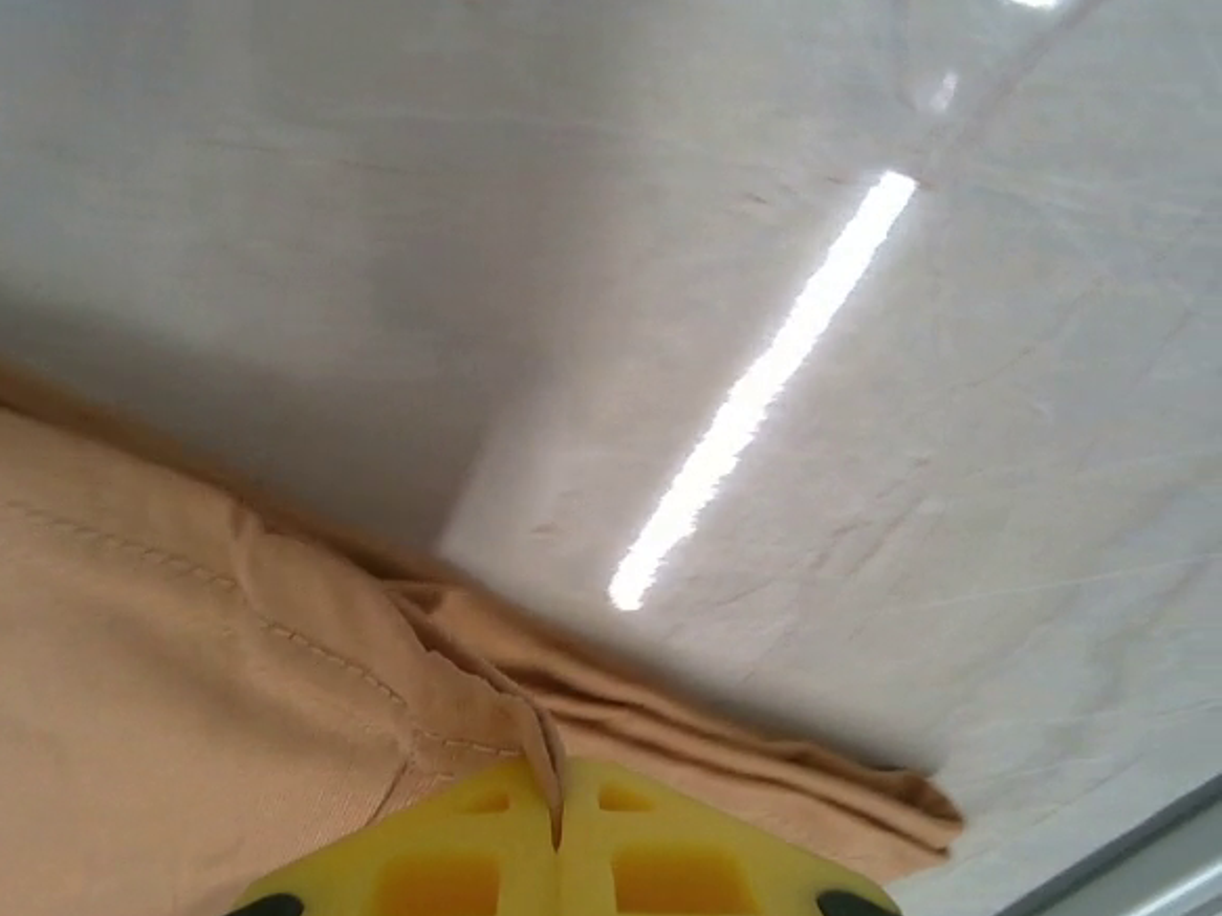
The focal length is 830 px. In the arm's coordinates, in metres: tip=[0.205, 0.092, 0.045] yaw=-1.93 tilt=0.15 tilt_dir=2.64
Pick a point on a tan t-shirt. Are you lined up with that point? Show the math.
Tan t-shirt: at (93, 682)
Spot straight below the gripper: (557, 572)
Error right in the image ~ -0.073 m
Error up in the image ~ -0.014 m
Image right, in the arm's axes = (cos(yaw), sin(yaw)) = (cos(-1.93), sin(-1.93)) = (-0.352, -0.936)
Image up, in the arm's axes = (-sin(yaw), cos(yaw)) = (0.936, -0.352)
Move = error right * image right + error up * image up = -0.073 * (-0.352, -0.936) + (-0.014) * (0.936, -0.352) = (0.013, 0.073) m
New position = tip + move = (0.205, 0.092) + (0.013, 0.073) = (0.218, 0.165) m
Length of the move = sqrt(0.013**2 + 0.073**2) = 0.074 m
Lined up (within 0.02 m)? 0.074 >= 0.02, so no
